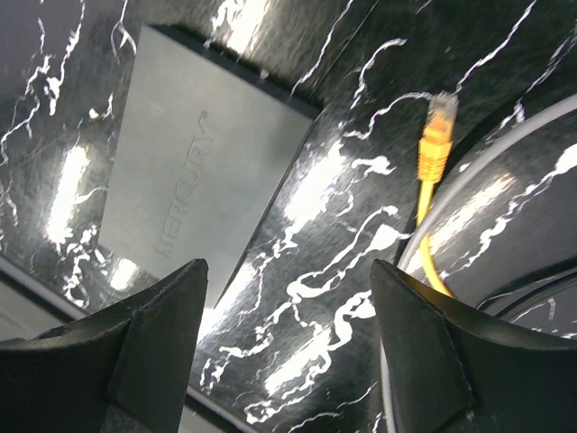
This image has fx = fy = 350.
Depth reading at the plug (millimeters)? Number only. 178
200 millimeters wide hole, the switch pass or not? Yes.
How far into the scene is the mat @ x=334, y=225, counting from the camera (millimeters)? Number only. 230
